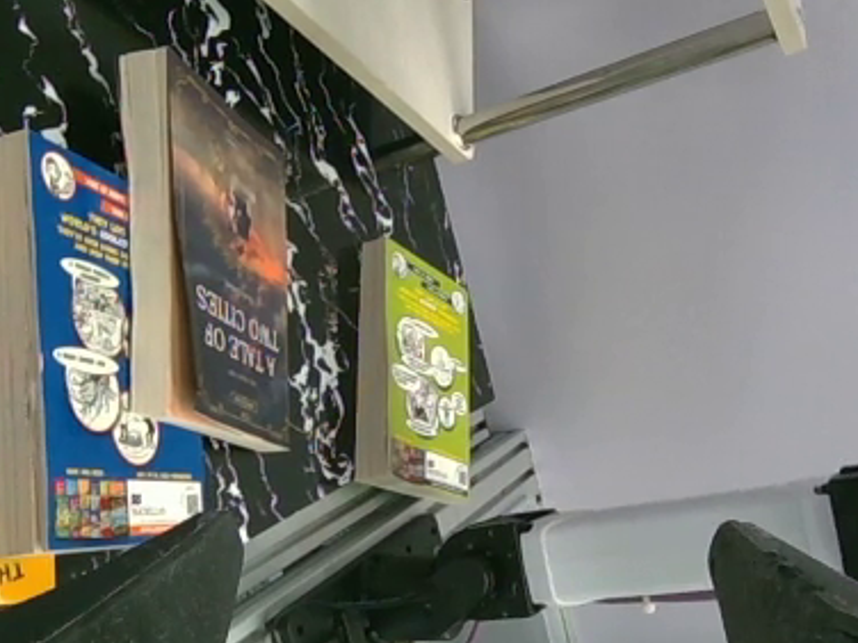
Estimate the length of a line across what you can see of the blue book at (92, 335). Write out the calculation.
Real size ≈ 19.5 cm
Opposite edges: (86, 160), (100, 547)
Apparent size = √((100 - 86)² + (547 - 160)²) = 387 px
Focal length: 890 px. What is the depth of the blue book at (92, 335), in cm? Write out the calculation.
Depth = focal length · real size / apparent size = 890 · 19.5 / 387 = 44.8 cm
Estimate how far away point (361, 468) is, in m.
0.682
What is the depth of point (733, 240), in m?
0.782
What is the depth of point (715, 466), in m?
0.852
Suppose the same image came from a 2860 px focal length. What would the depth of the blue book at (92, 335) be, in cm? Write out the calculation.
Depth = focal length · real size / apparent size = 2860 · 19.5 / 387 = 144.1 cm
